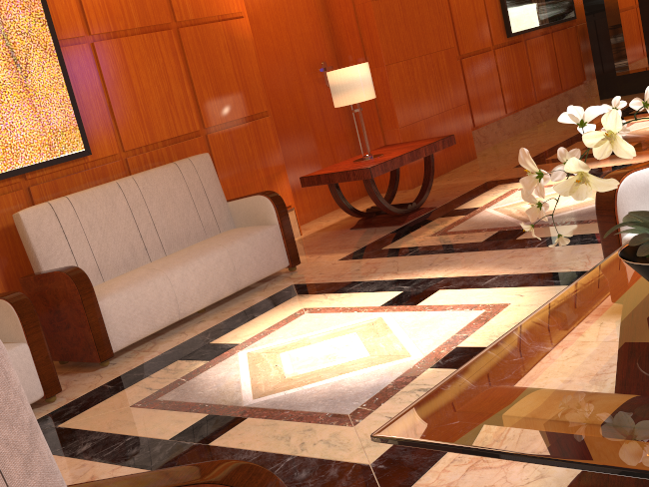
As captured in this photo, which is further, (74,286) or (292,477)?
(74,286)

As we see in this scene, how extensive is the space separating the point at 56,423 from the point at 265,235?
2.18 m

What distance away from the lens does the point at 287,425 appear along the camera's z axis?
3478 mm

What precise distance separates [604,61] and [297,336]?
8.78 metres

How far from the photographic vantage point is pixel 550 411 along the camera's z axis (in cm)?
190

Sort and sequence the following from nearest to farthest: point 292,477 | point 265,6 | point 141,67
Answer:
point 292,477, point 141,67, point 265,6

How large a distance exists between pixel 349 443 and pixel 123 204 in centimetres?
298

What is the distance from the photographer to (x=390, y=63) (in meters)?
8.36

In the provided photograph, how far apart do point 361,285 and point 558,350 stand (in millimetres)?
3145

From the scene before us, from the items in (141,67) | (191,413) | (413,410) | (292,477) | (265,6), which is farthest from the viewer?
(265,6)

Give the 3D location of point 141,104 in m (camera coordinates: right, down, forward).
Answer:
(-1.29, -0.98, 6.22)

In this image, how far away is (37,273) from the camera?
5.05m

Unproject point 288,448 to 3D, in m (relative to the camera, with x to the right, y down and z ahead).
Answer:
(-0.14, 0.76, 3.26)

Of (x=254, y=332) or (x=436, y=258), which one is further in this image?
(x=436, y=258)

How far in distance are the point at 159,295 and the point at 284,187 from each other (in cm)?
233

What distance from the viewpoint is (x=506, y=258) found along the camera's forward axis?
5158 mm

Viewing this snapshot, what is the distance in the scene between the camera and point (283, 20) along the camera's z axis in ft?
26.3

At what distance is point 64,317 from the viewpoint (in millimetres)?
4959

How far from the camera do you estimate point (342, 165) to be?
7084 millimetres

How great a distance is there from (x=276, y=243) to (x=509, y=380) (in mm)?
4004

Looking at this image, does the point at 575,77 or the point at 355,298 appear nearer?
the point at 355,298

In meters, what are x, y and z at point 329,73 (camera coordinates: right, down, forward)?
(0.04, -1.31, 6.86)

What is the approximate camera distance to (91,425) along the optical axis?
4.03 m
